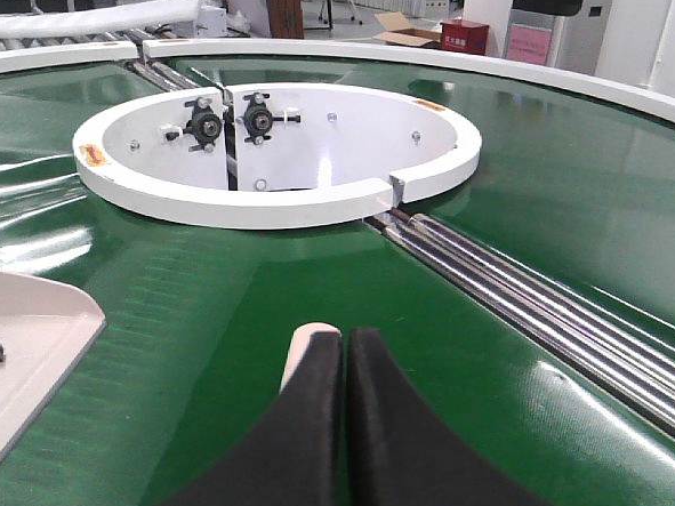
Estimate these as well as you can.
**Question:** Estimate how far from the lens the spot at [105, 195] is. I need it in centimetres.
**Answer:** about 71.6 cm

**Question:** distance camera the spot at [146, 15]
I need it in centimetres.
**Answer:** about 184.5 cm

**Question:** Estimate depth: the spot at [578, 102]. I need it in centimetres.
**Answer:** about 129.2 cm

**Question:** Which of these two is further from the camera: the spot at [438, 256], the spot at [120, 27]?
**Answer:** the spot at [120, 27]

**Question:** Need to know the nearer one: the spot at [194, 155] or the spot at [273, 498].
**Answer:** the spot at [273, 498]

